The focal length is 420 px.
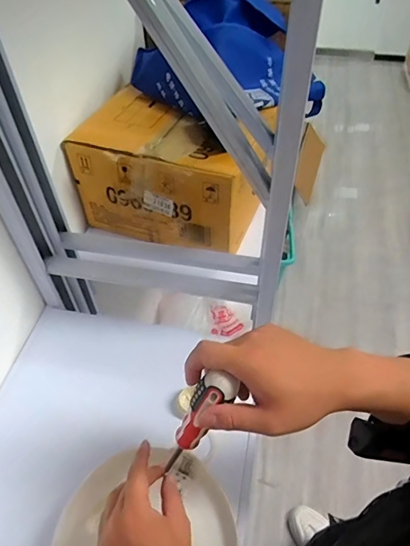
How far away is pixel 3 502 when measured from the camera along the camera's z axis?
23.40 inches

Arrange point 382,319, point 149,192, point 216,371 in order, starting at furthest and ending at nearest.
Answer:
1. point 382,319
2. point 149,192
3. point 216,371

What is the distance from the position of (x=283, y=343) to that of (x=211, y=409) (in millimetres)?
86

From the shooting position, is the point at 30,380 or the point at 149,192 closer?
the point at 30,380

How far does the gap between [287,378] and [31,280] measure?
0.520 meters

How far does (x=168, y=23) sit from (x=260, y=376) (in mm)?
332

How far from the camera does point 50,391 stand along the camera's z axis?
0.661 m

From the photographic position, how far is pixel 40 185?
2.085ft

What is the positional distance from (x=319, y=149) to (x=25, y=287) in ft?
5.996

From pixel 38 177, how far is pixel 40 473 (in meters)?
0.443

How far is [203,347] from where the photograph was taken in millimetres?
360

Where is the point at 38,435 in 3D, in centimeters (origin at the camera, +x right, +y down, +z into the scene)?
(-25.5, 24.9, 63.6)

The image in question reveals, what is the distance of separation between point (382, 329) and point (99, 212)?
150.3cm

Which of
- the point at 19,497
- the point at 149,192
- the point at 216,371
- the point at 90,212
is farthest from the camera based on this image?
the point at 90,212

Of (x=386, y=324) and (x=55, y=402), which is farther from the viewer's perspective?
(x=386, y=324)

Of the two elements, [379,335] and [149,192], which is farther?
[379,335]

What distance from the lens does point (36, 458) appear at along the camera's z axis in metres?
0.624

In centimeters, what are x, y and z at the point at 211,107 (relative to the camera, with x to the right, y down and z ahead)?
(0.6, -16.8, 42.2)

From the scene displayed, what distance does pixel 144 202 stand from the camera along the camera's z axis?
760 mm

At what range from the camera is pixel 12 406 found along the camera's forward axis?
2.128 ft

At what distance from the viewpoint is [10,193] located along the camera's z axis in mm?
580

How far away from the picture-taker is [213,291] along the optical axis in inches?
26.42

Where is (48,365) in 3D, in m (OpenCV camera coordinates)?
(-0.256, 0.151, 0.678)
